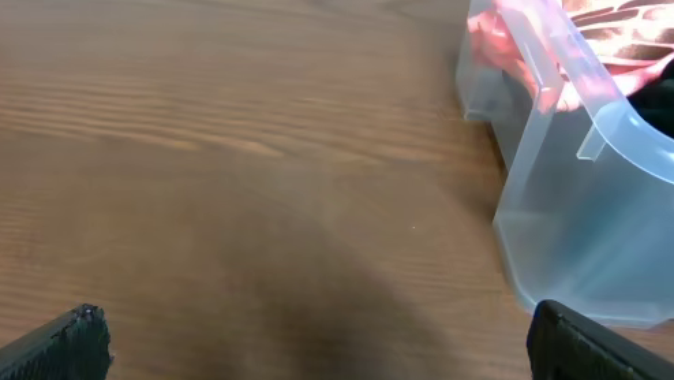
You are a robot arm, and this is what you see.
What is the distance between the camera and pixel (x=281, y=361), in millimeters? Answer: About 224 millimeters.
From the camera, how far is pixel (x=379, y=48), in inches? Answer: Depth: 17.0 inches.
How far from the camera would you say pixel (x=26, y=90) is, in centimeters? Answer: Approximately 33.8 centimeters.
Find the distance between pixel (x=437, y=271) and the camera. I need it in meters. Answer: The depth is 0.269 meters.
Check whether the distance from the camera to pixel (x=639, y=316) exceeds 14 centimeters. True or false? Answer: true
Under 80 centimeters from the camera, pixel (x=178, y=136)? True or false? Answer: true
